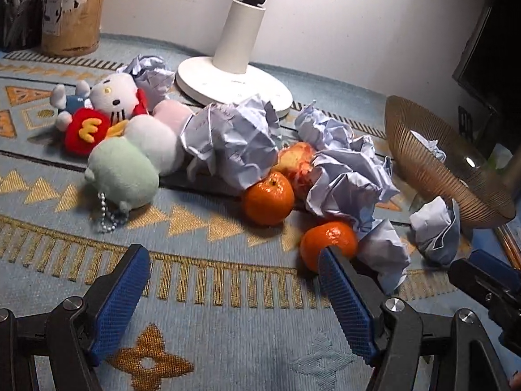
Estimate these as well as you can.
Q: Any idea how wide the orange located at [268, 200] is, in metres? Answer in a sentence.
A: The span of the orange located at [268, 200] from edge to edge is 0.038 m.
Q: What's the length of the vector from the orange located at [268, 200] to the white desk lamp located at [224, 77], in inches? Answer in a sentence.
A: Taking depth into account, the orange located at [268, 200] and the white desk lamp located at [224, 77] are 8.5 in apart.
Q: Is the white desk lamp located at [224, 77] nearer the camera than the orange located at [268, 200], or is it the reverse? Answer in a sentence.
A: Comparing the white desk lamp located at [224, 77] with the orange located at [268, 200], the nearer to the camera is the orange.
